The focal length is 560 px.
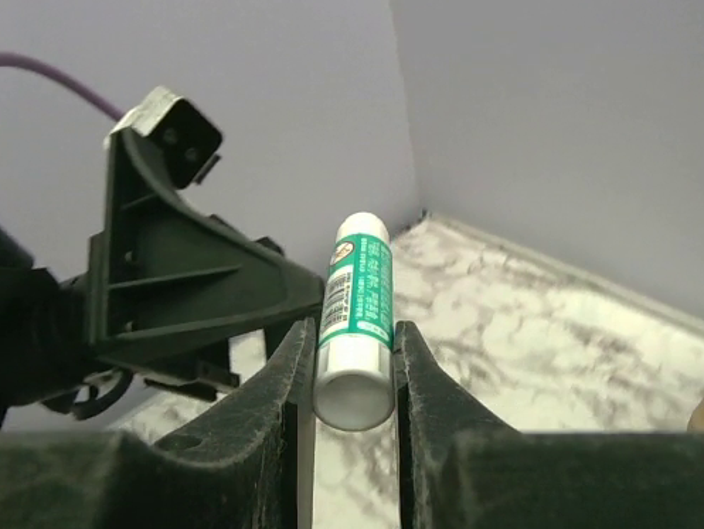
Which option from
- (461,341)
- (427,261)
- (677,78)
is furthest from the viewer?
(427,261)

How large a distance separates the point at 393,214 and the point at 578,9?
0.478 meters

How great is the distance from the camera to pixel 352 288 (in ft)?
0.482

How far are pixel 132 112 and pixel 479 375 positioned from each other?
52.8 centimetres

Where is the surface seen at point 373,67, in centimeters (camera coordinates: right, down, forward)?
(3.4, -30.6, 86.1)

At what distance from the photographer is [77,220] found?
2.188 ft

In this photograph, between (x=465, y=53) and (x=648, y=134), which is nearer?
(x=648, y=134)

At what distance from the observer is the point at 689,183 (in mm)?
625

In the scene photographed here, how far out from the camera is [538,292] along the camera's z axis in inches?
31.14

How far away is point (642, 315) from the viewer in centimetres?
71.7

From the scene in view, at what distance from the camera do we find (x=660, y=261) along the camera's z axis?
27.73 inches

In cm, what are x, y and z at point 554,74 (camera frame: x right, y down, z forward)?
(25.8, -24.2, 68.9)

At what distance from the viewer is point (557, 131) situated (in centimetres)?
72.8

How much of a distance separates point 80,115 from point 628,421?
0.697m

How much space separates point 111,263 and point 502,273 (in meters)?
0.704

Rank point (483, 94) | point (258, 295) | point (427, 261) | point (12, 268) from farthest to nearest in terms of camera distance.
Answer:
point (427, 261) → point (483, 94) → point (12, 268) → point (258, 295)

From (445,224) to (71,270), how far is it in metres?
0.583

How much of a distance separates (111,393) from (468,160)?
2.341 feet

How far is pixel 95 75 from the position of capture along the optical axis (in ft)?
2.041

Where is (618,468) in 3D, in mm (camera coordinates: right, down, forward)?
(16, 12, 32)

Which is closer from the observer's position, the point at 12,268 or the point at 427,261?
the point at 12,268

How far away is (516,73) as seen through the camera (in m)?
0.732

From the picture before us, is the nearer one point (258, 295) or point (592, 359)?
point (258, 295)
